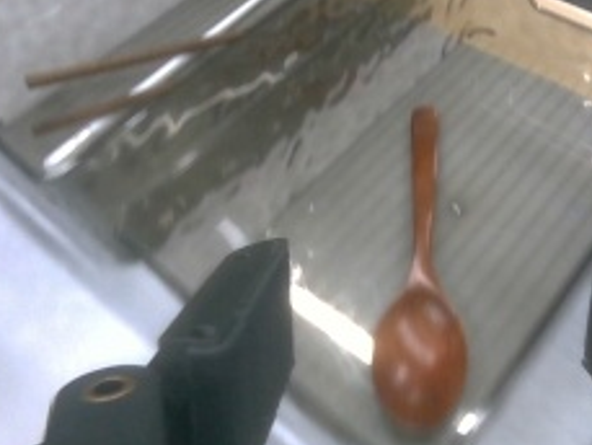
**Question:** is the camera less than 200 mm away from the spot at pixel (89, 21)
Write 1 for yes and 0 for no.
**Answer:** 0

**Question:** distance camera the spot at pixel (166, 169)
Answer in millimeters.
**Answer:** 338 mm

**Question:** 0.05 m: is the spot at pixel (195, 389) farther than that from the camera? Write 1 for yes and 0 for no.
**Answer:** 1

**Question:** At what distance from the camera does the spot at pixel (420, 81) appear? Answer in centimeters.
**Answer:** 34.0 cm

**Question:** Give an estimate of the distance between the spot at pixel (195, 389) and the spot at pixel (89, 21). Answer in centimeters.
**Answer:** 37.1 cm

